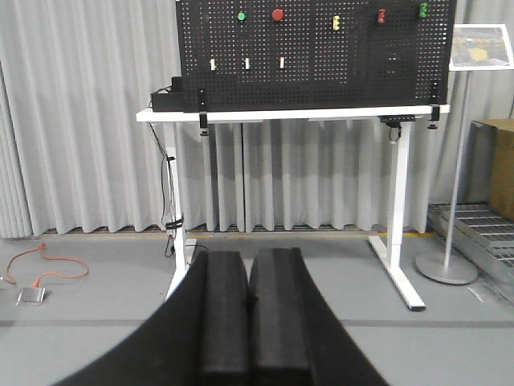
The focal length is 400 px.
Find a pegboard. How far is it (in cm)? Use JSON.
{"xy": [254, 62], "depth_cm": 144.6}
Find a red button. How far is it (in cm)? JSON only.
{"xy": [277, 15], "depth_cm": 139.0}
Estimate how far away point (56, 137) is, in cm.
227.7
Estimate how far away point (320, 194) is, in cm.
234.2
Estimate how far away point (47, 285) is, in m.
1.891
